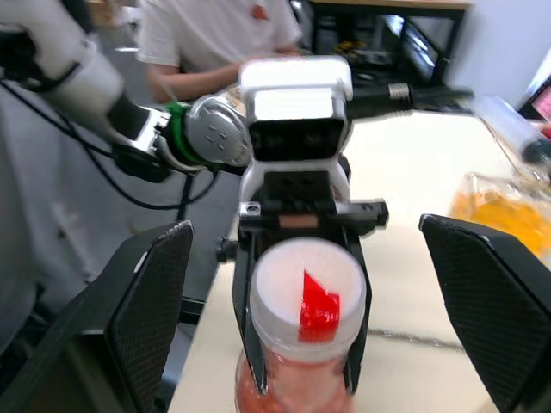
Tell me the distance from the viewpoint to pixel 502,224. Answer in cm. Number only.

33.1

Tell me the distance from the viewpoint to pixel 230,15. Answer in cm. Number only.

95.0

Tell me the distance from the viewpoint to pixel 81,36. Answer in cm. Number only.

26.6

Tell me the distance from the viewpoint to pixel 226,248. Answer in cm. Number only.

18.1

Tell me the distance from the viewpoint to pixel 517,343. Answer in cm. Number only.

6.4

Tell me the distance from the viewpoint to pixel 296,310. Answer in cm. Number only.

9.7

